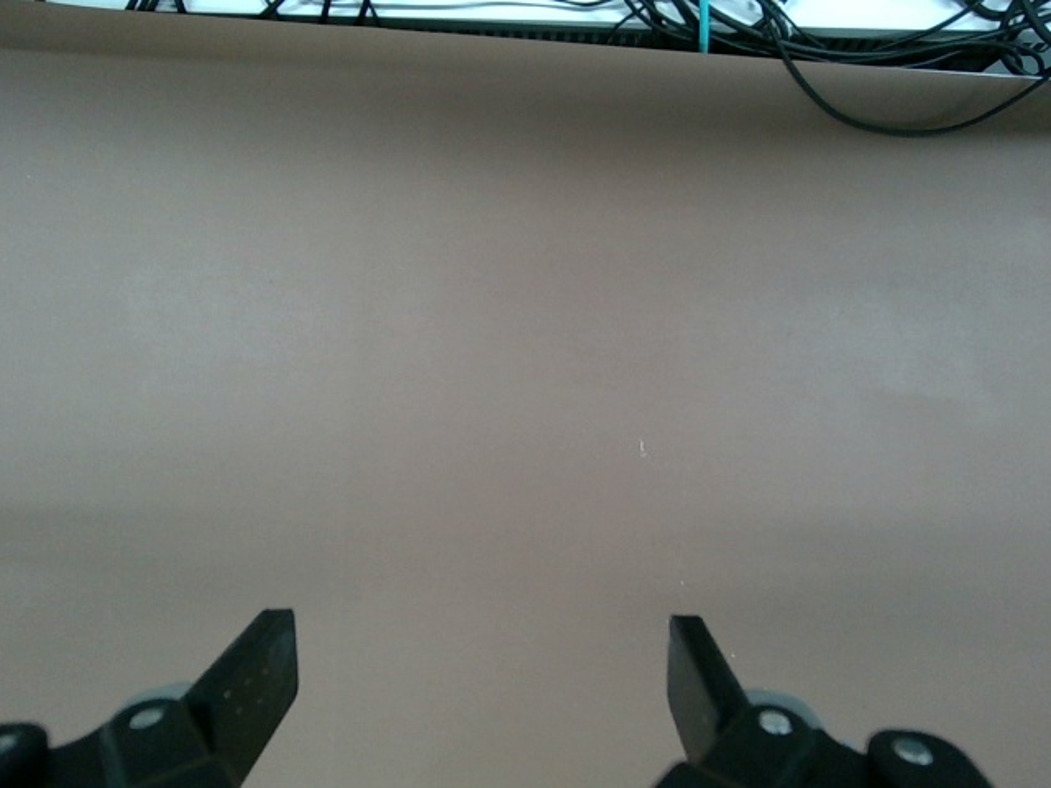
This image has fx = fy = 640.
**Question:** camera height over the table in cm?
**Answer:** 56.5 centimeters.

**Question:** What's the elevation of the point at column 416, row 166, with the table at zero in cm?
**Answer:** 0.0 centimeters.

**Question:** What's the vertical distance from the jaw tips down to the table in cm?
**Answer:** 40.1 centimeters.

